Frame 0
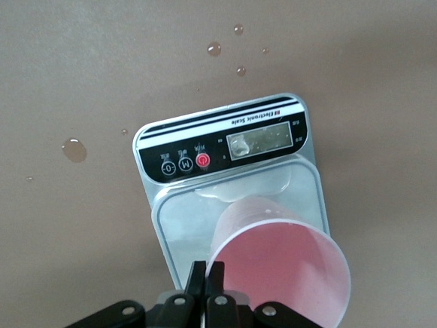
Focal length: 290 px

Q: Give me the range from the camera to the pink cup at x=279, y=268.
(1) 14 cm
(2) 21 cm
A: 2
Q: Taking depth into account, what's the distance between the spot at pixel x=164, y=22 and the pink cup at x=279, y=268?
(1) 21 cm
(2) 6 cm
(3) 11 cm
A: 1
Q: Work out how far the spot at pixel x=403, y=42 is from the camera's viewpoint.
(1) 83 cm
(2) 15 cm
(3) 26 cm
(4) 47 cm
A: 3
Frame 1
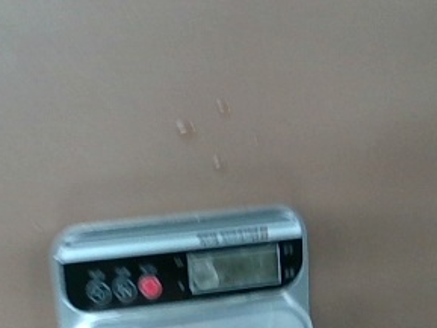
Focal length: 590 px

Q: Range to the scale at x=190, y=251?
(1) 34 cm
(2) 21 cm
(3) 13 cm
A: 1
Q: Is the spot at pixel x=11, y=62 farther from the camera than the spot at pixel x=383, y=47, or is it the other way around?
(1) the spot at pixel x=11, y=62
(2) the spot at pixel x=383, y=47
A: 2
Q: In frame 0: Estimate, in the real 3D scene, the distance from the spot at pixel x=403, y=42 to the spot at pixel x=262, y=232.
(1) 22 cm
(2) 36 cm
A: 1
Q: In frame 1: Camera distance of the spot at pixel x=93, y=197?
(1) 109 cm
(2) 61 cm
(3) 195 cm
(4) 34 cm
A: 4
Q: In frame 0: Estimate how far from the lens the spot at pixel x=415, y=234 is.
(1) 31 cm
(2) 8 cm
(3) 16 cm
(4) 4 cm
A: 1
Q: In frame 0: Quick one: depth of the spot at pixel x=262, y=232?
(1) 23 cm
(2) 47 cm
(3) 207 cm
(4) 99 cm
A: 1
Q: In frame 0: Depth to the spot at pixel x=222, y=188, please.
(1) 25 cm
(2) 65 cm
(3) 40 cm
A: 1
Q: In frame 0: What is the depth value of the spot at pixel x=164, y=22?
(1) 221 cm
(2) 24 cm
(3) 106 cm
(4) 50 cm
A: 2
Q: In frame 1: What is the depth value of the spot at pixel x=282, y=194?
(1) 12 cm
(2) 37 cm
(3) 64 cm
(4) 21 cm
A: 2
